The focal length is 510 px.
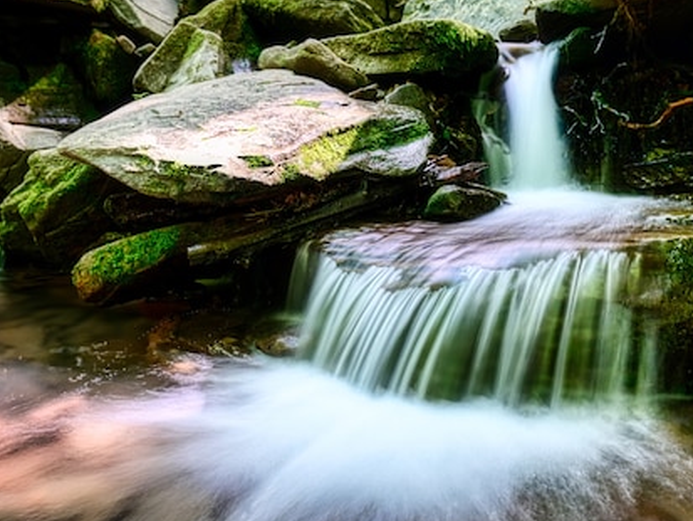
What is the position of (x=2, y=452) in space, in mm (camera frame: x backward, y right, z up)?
(-2758, -1830, -1019)

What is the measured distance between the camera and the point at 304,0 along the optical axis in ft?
27.6

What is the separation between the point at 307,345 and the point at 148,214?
6.76 ft

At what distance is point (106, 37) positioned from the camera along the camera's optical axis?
9.66 metres

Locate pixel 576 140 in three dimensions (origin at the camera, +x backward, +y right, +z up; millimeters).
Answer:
(-6206, 2837, 1486)

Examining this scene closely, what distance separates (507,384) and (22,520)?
8.51 ft

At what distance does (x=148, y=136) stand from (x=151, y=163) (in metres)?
0.48

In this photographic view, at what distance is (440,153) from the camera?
650cm

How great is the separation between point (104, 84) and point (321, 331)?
8.07 meters

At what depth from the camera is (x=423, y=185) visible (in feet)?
18.3

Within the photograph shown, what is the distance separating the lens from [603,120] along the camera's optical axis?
590 centimetres

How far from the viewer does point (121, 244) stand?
16.1 feet

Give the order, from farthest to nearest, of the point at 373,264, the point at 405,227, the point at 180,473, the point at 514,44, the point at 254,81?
the point at 514,44 → the point at 254,81 → the point at 405,227 → the point at 373,264 → the point at 180,473

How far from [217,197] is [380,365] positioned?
190 centimetres

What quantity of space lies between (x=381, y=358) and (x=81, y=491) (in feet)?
6.33

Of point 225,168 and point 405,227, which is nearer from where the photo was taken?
point 225,168

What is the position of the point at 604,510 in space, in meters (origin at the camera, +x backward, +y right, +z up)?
(-2.17, 1.09, -1.05)

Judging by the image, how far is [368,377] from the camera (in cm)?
363

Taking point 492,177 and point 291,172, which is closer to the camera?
point 291,172

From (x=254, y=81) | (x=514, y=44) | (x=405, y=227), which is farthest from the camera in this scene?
(x=514, y=44)

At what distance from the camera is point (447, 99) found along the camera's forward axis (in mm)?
6776

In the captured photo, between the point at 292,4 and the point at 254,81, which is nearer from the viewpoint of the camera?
the point at 254,81

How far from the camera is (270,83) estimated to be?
5.84 meters
